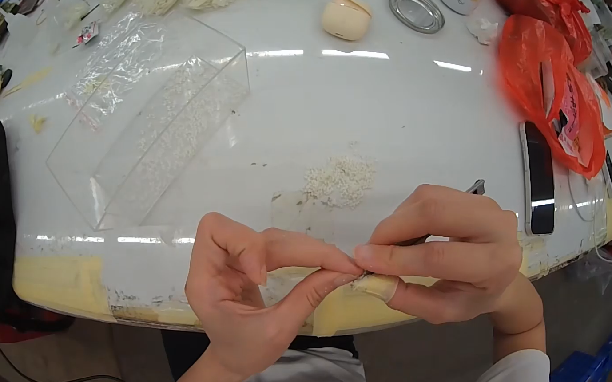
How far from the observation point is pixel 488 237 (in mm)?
109

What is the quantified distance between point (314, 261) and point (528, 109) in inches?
13.39

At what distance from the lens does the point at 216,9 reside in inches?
10.02

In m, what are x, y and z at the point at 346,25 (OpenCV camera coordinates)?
(0.048, -0.177, 0.252)

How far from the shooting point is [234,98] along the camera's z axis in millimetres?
242

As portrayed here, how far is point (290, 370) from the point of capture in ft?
1.022

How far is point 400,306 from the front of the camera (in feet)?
0.422

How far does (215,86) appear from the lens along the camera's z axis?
0.785 ft

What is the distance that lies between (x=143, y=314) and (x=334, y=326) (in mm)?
185

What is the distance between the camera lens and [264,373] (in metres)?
0.299

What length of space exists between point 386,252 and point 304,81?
0.192 meters

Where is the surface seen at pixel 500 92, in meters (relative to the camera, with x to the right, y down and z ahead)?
(0.266, -0.132, 0.282)

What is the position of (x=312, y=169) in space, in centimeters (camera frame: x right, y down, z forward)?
(0.6, -1.9, 24.3)

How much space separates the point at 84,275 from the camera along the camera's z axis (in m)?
0.200

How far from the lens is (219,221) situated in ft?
0.378
